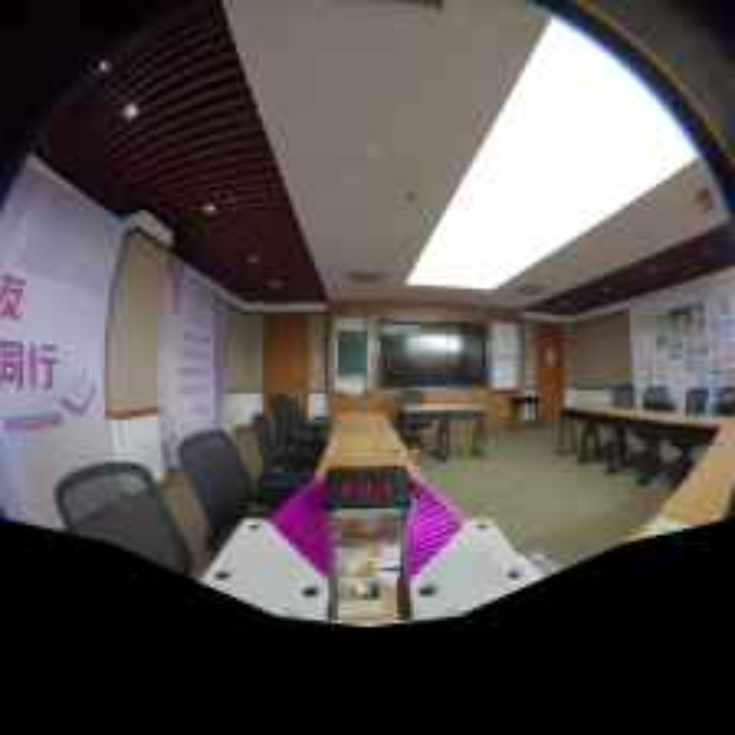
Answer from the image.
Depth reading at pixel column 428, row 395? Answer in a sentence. It's about 5.62 metres away.
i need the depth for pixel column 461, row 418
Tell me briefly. About 3.76 metres.
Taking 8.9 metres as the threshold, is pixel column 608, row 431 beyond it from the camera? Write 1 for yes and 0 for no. 0
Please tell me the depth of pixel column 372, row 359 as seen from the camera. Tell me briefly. Depth: 5.59 metres.
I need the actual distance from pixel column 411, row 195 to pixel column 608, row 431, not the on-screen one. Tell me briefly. roughly 5.57 metres
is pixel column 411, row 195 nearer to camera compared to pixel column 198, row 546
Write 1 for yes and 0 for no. 0
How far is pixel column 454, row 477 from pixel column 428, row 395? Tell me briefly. Straight line: 2.62 metres.
